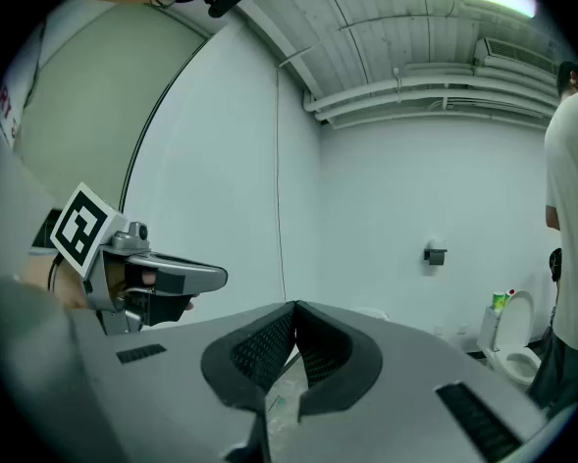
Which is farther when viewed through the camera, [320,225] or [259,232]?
[320,225]

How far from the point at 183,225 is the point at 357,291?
1499 millimetres

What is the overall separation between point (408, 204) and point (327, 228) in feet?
2.778

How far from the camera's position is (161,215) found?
44.8 centimetres

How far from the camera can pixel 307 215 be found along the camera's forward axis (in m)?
1.359

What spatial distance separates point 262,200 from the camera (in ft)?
2.904

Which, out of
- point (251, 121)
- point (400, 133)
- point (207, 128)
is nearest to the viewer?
point (207, 128)

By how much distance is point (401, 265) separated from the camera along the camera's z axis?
43.67 inches

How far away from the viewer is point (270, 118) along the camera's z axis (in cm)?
91.4

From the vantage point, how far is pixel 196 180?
0.556 metres

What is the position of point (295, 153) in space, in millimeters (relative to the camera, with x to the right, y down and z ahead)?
(54, -676, 1194)

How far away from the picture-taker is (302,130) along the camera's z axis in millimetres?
1290

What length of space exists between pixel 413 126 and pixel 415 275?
4.967 feet

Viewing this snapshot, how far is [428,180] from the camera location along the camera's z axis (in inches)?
39.16

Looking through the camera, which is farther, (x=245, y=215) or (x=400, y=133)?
(x=400, y=133)

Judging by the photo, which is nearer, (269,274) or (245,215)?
(245,215)

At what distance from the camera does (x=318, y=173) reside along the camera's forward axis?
5.241 feet

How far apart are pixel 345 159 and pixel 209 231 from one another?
5.070 feet

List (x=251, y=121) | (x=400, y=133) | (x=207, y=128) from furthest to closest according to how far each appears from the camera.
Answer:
(x=400, y=133) → (x=251, y=121) → (x=207, y=128)

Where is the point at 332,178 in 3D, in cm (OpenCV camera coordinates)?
(48.5, -60.8, 157.8)

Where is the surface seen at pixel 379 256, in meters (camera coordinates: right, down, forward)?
(0.844, 0.237, 1.237)

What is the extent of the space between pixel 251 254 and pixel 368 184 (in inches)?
50.56

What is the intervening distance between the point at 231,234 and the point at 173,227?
27.1 cm
